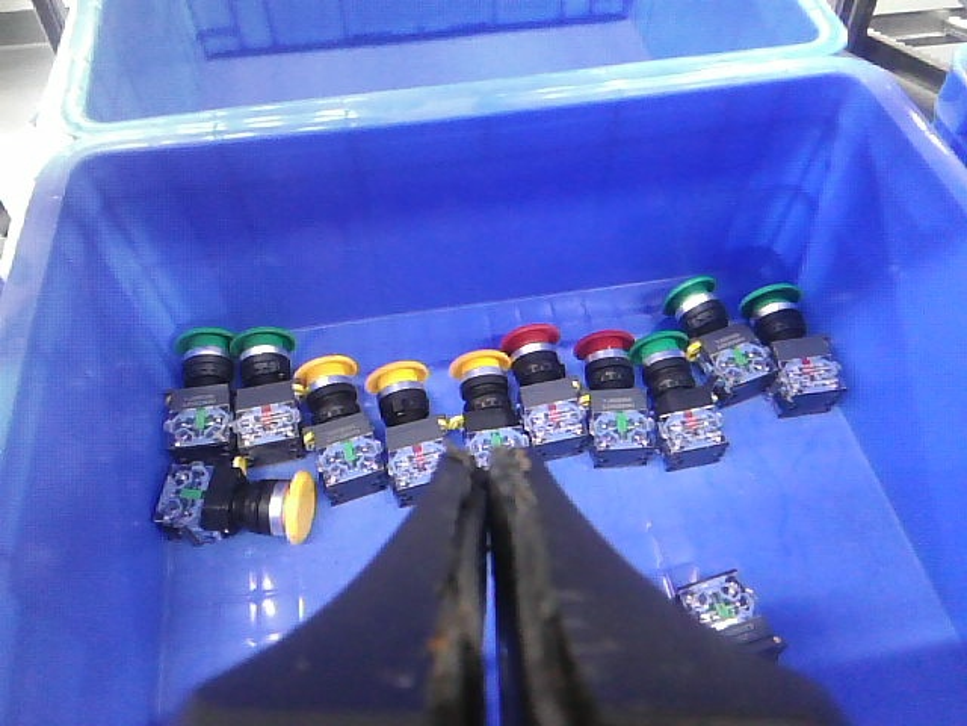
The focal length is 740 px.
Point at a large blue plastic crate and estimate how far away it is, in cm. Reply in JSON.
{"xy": [156, 67], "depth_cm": 52.1}
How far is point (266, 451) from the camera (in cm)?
41.2
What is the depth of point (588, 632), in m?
0.063
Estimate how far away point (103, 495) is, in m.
0.334
